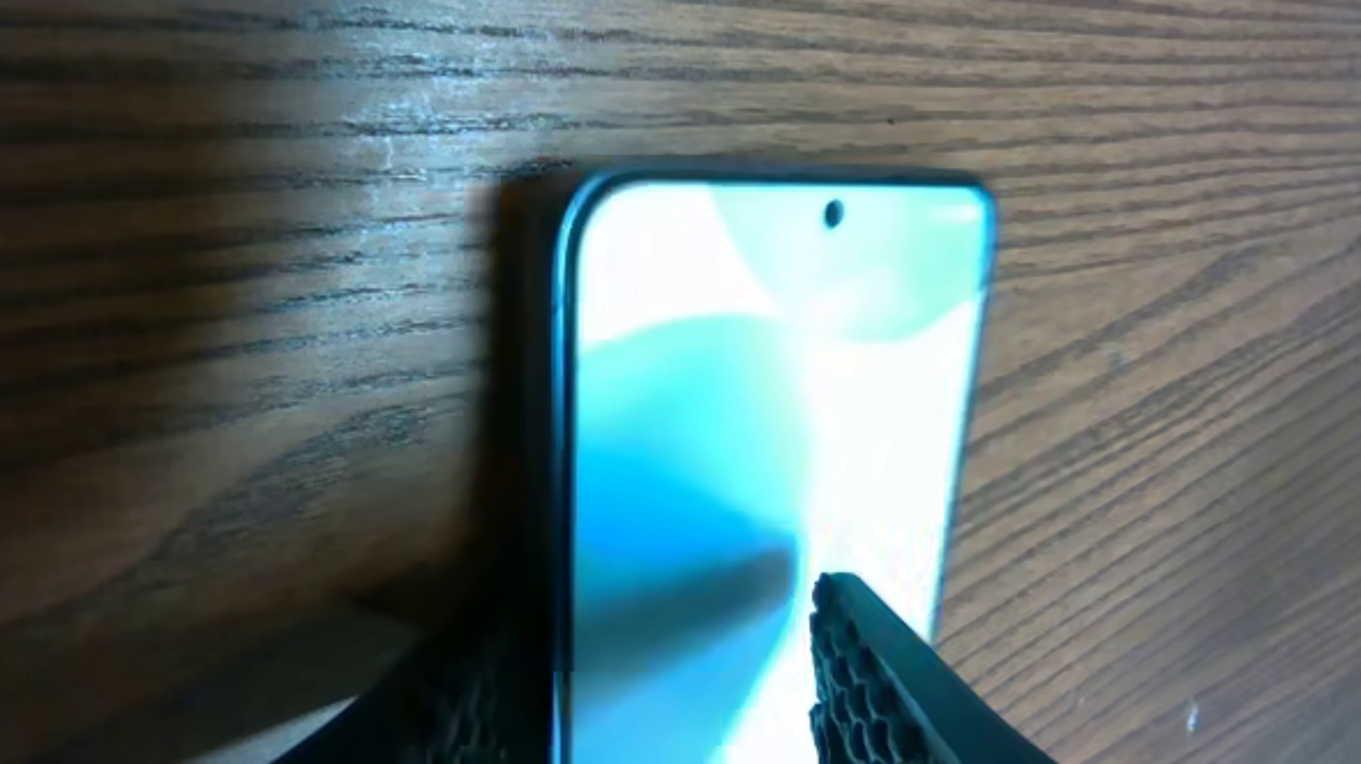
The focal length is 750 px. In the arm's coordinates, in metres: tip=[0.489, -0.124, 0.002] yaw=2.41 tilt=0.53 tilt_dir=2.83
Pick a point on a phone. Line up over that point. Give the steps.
Phone: at (764, 303)
Going straight down, the gripper lands at: (641, 615)
Offset right in the picture: about 0.018 m
Offset up in the picture: about 0.039 m
Picture right, in the arm's axes = (cos(yaw), sin(yaw)) = (cos(2.41), sin(2.41)) = (-0.744, 0.668)
Picture up, in the arm's axes = (-sin(yaw), cos(yaw)) = (-0.668, -0.744)
Move = offset right * picture right + offset up * picture up = 0.018 * (-0.744, 0.668) + 0.039 * (-0.668, -0.744) = (-0.039, -0.017) m
Target = tip + move = (0.489, -0.124) + (-0.039, -0.017) = (0.450, -0.141) m
Length of the move = sqrt((-0.039)^2 + (-0.017)^2) = 0.043 m
Lined up already (within 0.02 m)? 0.043 >= 0.02, so no
